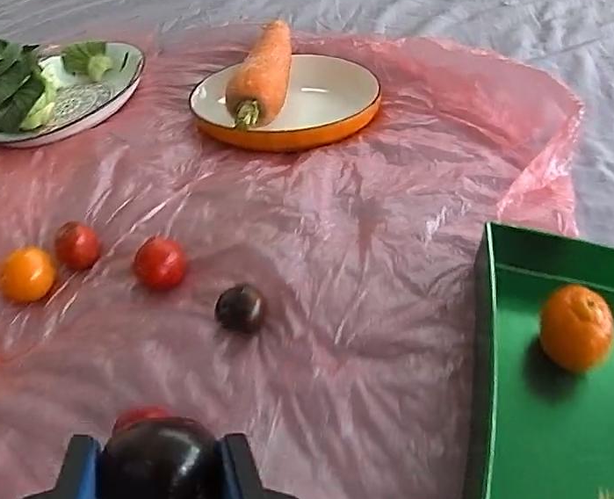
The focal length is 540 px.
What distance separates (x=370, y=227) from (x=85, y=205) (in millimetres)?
209

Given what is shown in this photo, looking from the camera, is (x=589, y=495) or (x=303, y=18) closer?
(x=589, y=495)

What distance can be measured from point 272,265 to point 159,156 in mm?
167

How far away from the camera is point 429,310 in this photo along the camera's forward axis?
302 mm

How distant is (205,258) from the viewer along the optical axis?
1.101ft

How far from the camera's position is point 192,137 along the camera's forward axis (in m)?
0.451

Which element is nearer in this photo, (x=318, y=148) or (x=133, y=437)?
(x=133, y=437)

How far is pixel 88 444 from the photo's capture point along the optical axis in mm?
103

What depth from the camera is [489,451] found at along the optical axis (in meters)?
0.212

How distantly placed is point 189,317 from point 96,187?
16.1cm

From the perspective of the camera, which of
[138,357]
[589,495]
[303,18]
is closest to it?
[589,495]

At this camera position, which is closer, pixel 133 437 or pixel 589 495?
pixel 133 437

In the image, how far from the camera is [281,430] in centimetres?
25.0

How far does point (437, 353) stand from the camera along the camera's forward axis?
0.283 m

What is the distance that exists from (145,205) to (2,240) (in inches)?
4.38

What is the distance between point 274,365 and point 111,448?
0.580 feet

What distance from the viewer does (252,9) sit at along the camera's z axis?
0.646m

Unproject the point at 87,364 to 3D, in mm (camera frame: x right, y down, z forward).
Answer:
(-122, 64, 280)

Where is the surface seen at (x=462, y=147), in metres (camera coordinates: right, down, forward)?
(0.125, -0.080, 0.411)

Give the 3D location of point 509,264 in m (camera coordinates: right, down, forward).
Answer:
(0.130, 0.007, 0.327)

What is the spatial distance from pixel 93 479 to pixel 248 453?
0.033 metres

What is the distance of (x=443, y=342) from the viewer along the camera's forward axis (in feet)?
0.944

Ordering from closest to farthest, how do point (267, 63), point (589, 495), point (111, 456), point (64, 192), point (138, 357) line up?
1. point (111, 456)
2. point (589, 495)
3. point (138, 357)
4. point (64, 192)
5. point (267, 63)
